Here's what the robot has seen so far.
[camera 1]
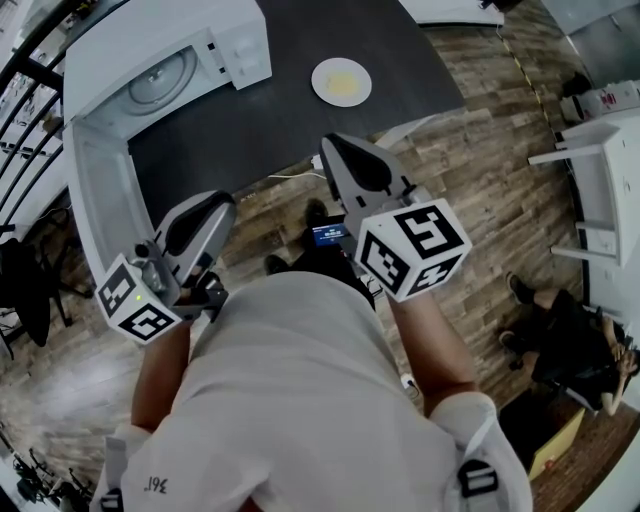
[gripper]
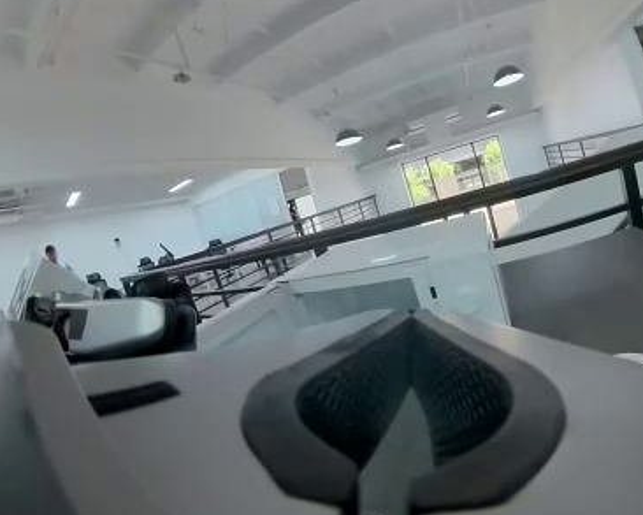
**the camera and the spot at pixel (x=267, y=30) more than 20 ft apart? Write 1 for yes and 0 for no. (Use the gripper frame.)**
0

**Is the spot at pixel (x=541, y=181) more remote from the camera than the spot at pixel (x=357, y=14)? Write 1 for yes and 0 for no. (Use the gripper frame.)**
0

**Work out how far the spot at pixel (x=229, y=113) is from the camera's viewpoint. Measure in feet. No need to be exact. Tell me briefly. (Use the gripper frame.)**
Roughly 15 ft from the viewpoint.

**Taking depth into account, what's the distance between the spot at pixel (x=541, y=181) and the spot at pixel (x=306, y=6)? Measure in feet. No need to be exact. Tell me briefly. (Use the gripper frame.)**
Roughly 13 ft in a straight line.

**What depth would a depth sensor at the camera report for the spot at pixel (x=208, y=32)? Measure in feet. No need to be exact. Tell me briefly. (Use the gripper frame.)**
The spot at pixel (x=208, y=32) sits about 10 ft away.

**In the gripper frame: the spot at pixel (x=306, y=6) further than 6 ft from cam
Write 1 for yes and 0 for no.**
1

